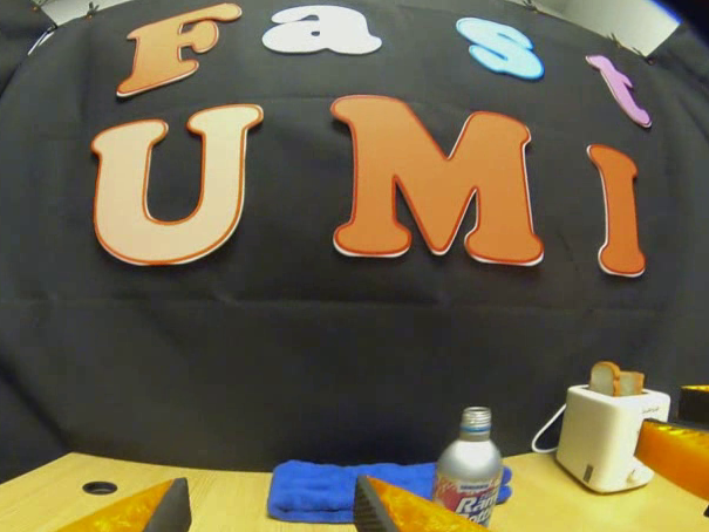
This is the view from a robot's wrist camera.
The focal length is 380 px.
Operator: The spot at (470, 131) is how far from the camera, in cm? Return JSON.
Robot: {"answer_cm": 64.4}
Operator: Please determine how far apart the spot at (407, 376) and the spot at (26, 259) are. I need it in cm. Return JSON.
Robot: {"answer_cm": 70.5}
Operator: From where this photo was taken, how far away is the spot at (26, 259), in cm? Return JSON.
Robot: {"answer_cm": 47.9}
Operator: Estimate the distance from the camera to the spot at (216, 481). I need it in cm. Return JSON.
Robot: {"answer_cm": 47.2}
